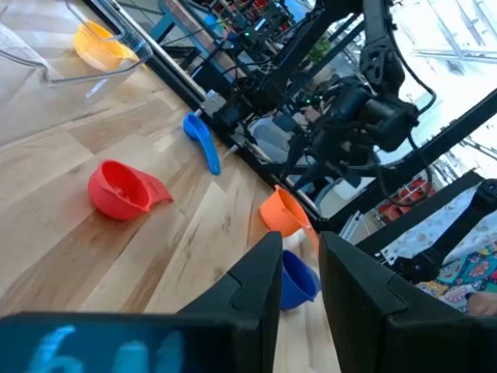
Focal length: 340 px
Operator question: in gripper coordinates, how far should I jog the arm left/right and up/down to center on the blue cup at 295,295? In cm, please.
right by 1.7 centimetres, down by 21.8 centimetres
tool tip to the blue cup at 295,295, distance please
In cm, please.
approximately 33.9 centimetres
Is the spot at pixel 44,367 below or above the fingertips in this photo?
below
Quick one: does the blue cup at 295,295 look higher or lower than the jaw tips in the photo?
lower
